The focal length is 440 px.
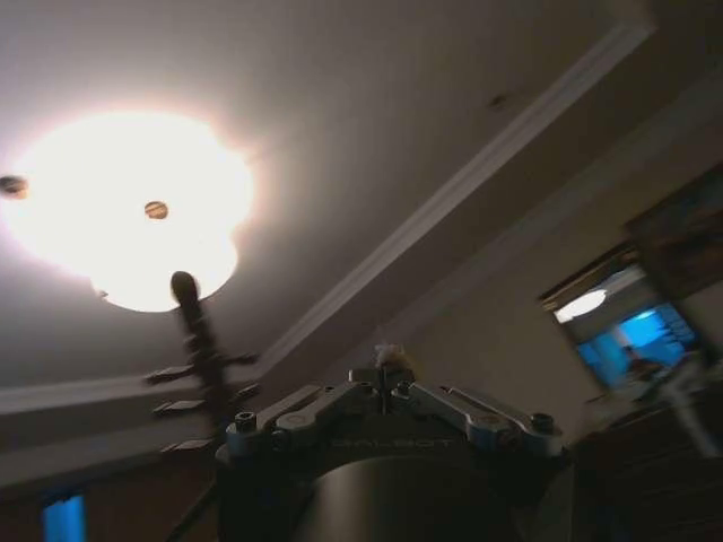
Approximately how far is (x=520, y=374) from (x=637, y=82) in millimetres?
2227

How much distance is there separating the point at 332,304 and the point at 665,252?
2.41 metres

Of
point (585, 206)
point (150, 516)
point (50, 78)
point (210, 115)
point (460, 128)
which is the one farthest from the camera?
point (150, 516)

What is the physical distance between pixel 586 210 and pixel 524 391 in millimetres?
1504

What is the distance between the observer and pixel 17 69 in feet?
4.24

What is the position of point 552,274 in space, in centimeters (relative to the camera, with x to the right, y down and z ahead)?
(155.3, 0.5, 347.2)

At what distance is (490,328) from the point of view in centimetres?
378.8

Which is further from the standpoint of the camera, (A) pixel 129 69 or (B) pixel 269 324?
(B) pixel 269 324

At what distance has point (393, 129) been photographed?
7.333 ft

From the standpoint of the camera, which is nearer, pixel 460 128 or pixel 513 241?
pixel 460 128

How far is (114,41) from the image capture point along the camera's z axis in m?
1.32

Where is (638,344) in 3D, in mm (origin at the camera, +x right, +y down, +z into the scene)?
(1967, 492, 3044)

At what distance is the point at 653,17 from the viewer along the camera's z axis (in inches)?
85.24

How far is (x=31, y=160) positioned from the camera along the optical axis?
154.9 cm

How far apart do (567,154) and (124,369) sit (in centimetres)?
354.4

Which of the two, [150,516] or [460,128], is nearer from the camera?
[460,128]

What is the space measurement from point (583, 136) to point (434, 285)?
1747 millimetres

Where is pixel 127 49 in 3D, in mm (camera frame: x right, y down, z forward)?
(-711, -700, 1356)

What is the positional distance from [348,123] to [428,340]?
2.62 m

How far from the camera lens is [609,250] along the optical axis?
320.3cm

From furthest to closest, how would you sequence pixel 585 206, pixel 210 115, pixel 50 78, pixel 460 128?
pixel 585 206 > pixel 460 128 > pixel 210 115 > pixel 50 78

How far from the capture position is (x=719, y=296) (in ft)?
9.12

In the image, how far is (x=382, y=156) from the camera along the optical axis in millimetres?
2383
